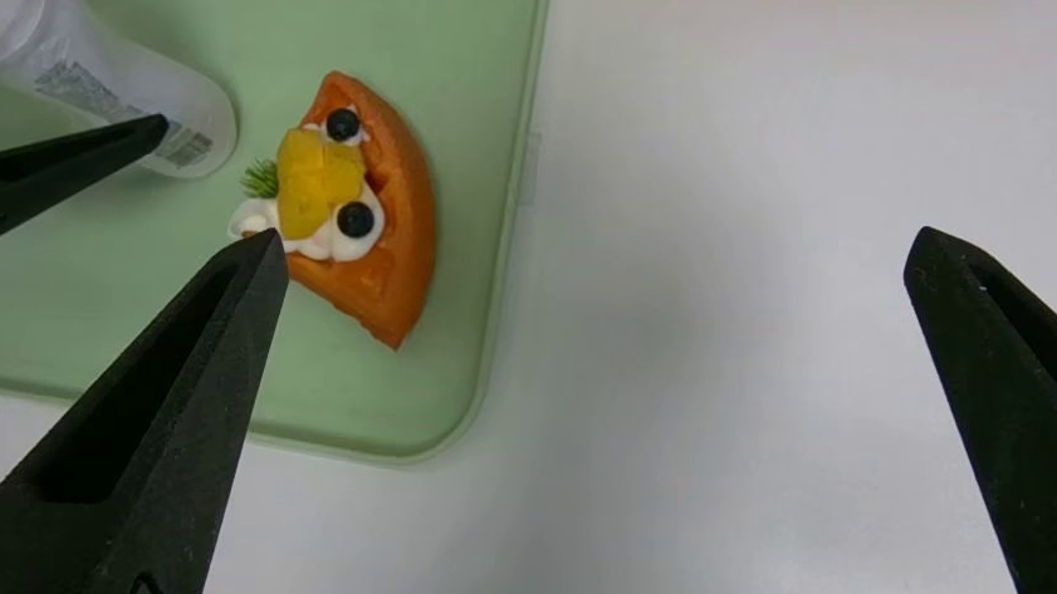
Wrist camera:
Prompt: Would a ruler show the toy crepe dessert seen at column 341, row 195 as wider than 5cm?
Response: yep

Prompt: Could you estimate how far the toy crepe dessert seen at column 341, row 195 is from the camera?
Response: 29.4cm

